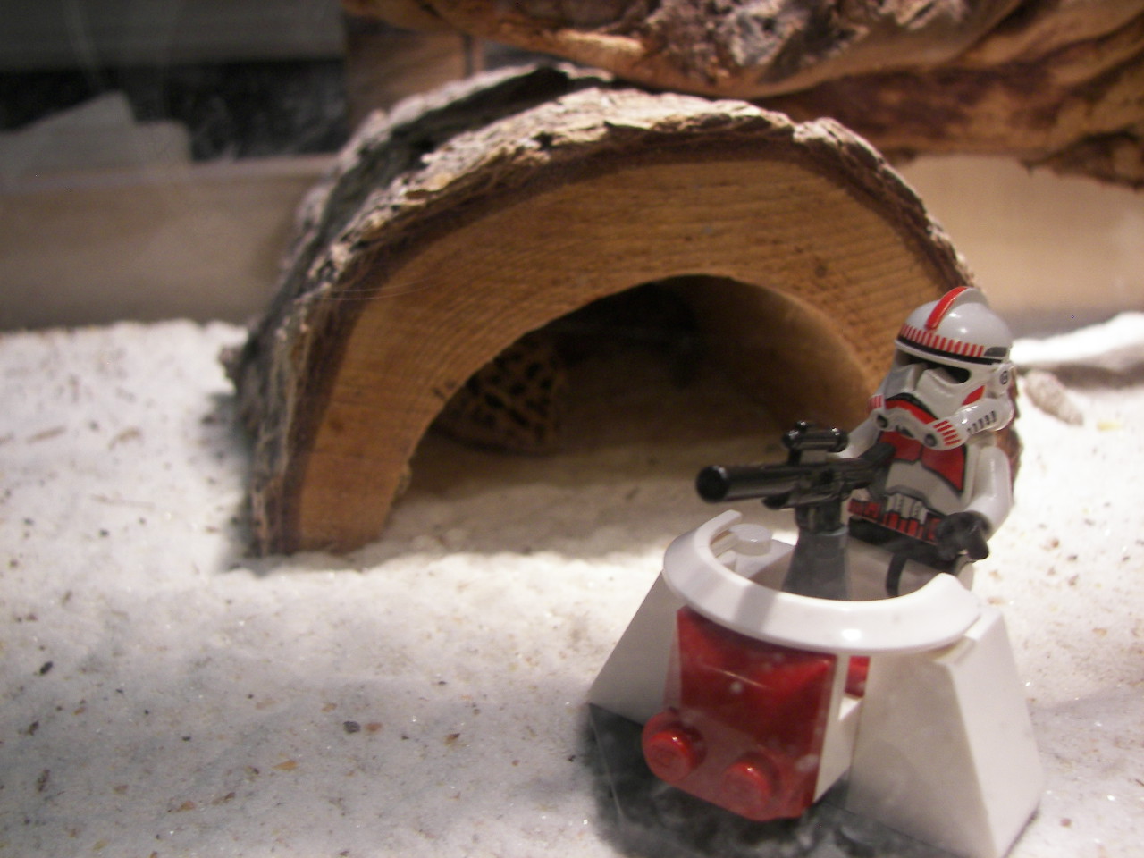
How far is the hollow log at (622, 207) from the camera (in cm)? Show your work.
Opposite edges: (227, 372), (923, 202)
Actual size ≈ 13.3 cm
Size in the image = √((923 − 227)² + (372 − 202)²) = 716 px
Focal length ≈ 1190 px
Distance = focal length × actual size ÷ size in the image = 1190 × 13.3 ÷ 716 = 22.1 cm
